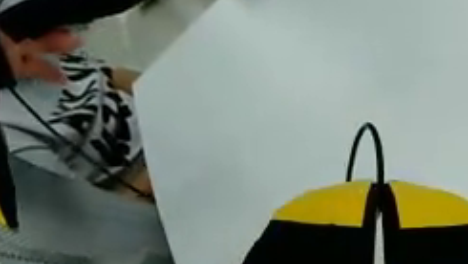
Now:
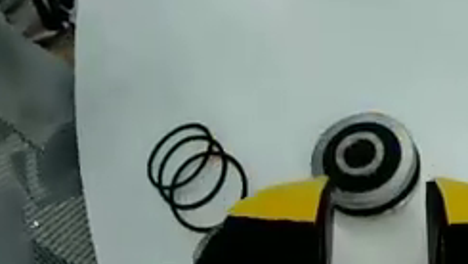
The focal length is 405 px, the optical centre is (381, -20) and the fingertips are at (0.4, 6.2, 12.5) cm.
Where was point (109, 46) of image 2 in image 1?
[183, 162]
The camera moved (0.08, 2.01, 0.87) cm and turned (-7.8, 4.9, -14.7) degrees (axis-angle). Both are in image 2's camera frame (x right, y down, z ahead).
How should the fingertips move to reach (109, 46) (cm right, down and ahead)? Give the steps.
In image 1: (183, 162)
Lens distortion: too large to triangulate
Depth ≈ 26.9 cm
Right of the camera ≈ -21.8 cm
Down from the camera ≈ 5.3 cm
From the fingertips = (right, down, depth) - fingertips = (-21.8, 5.3, 26.9) - (0.4, 6.2, 12.5) = (-22.2, -0.9, 14.4) cm
If I closed now, would that point be between the fingertips? no
